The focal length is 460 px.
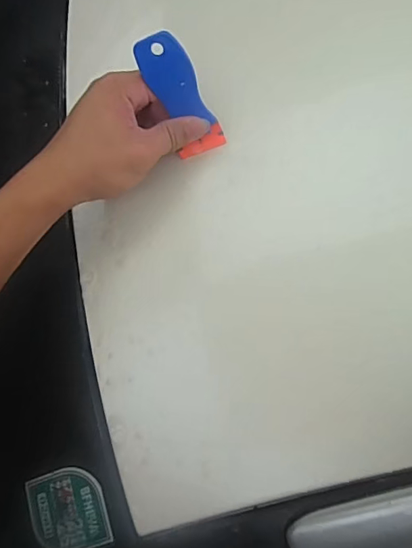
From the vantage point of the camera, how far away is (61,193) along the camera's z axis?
0.32 meters

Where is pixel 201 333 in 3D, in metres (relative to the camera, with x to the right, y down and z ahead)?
(-0.008, 0.096, 0.767)

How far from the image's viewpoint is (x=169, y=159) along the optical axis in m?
0.38

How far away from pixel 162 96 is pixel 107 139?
0.06 meters

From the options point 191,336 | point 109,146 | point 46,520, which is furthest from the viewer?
point 191,336

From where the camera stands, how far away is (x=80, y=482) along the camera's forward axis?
0.34 meters

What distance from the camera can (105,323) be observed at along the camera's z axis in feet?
1.19

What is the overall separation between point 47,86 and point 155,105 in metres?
0.18

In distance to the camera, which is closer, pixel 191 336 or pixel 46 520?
pixel 46 520

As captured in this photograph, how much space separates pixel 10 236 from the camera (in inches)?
12.26

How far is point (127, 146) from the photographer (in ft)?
1.06

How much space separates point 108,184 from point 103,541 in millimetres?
252

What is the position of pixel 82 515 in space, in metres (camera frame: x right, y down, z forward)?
(-0.089, 0.174, 0.341)

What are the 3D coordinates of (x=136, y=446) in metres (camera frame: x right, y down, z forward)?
(-0.049, 0.121, 0.329)

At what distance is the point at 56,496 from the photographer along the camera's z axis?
0.35m

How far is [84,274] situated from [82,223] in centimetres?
4.9

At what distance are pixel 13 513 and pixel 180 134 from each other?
344 mm

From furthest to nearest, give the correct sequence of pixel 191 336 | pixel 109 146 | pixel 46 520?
1. pixel 191 336
2. pixel 46 520
3. pixel 109 146

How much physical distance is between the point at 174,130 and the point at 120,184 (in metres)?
0.06

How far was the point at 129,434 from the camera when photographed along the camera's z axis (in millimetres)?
330

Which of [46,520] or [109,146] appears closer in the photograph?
[109,146]

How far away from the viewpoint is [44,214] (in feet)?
1.05
